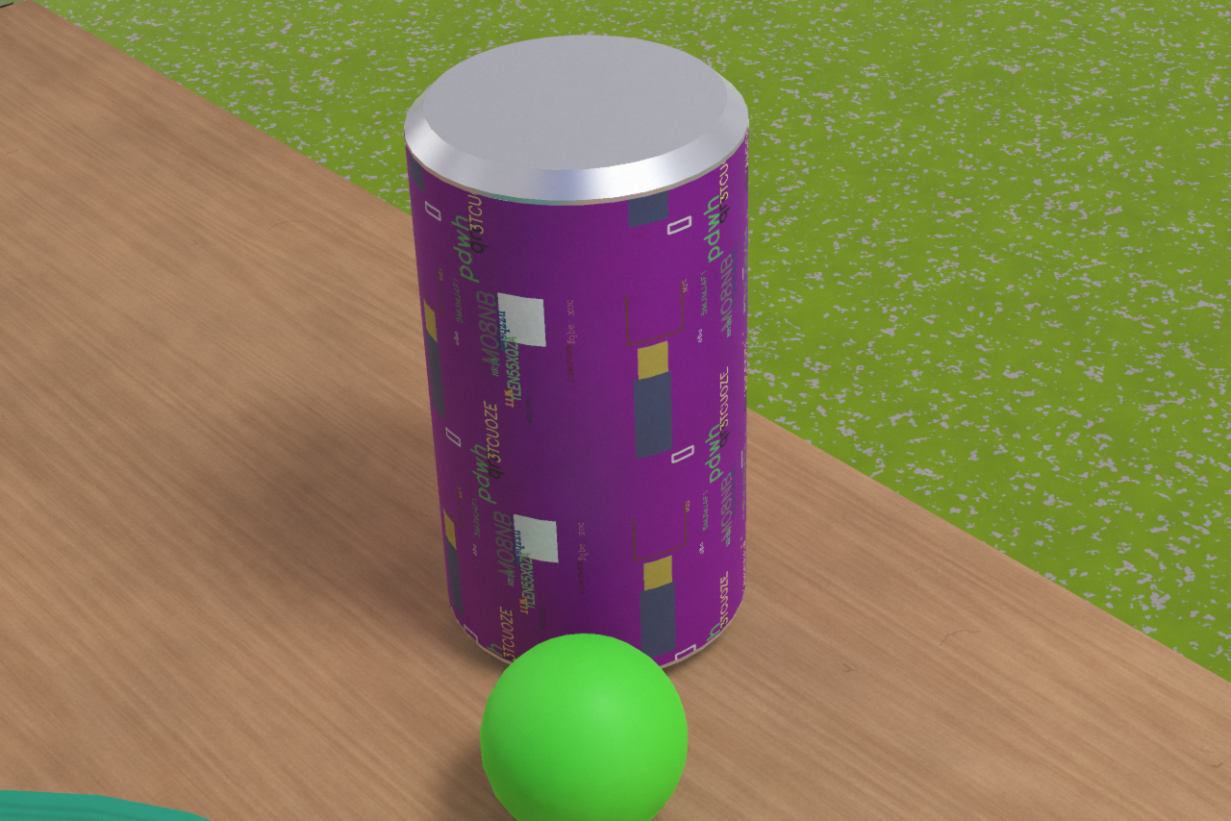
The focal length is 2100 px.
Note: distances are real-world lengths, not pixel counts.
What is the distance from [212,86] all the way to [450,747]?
7.488ft

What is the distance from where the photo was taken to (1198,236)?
223.5 centimetres

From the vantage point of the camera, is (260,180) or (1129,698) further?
(260,180)

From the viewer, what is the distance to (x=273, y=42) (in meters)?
2.715

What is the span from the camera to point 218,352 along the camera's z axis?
0.557m

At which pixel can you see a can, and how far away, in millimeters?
(586,340), 392 millimeters

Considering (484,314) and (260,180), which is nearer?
(484,314)

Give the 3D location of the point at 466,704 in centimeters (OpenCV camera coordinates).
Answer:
(-3.1, 6.2, 44.1)

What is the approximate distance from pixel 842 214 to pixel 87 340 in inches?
70.36

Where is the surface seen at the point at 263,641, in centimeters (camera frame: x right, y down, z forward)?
(-7.7, 5.1, 45.9)

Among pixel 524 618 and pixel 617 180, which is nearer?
pixel 617 180

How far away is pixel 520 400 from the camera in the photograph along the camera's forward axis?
0.402 m

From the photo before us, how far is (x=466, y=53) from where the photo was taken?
2671 mm

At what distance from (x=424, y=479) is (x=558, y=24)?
2.288m

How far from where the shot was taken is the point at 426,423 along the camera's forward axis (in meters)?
0.527

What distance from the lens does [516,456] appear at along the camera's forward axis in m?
0.411

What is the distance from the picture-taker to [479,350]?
40.1 cm

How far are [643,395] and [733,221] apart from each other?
3.7cm
